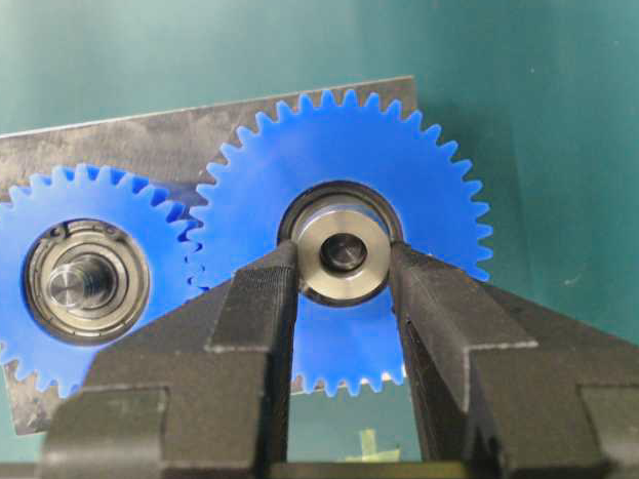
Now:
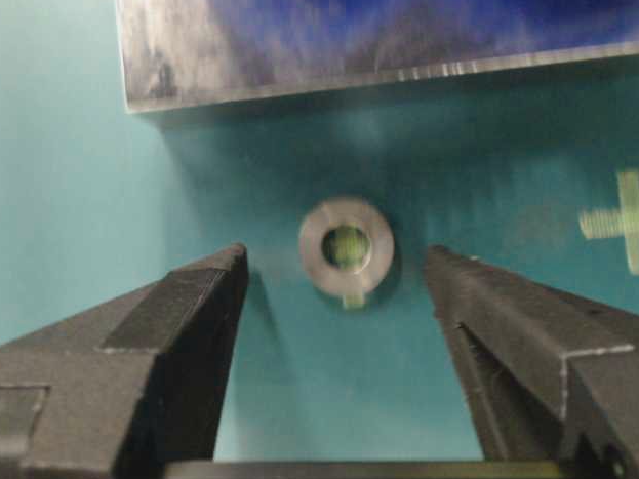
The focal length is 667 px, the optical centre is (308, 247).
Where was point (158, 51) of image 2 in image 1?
[34, 395]
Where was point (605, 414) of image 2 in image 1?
on the gripper
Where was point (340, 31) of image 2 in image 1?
hidden
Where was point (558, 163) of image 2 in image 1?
[319, 426]
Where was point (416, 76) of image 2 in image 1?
hidden
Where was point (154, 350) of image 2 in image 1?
on the gripper
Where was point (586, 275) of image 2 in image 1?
out of view
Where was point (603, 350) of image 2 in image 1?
on the gripper
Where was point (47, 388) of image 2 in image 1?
on the gripper
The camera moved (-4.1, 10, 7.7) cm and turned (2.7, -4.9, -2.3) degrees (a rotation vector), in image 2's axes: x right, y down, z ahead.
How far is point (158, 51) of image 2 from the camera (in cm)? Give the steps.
Same point in image 1: (34, 395)
Lens distortion: small
Without the rotation = (34, 395) rotated by (-2.7, 4.9, 2.3) degrees = (90, 413)
Disparity in y = 413 - 51 = 362 px
Pixels from centre = 413 - 247 = 166 px
Depth = (focal length * move down - pixels from centre * move ahead) / disparity = (667 * 10 - 166 * 7.7) / 362 = (6670 - 1278.2) / 362 = 5391.8 / 362 = 14.9 cm
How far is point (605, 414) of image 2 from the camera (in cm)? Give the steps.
Same point in image 1: it moves with the camera, so can't triangulate
Depth ~ 7.3 cm
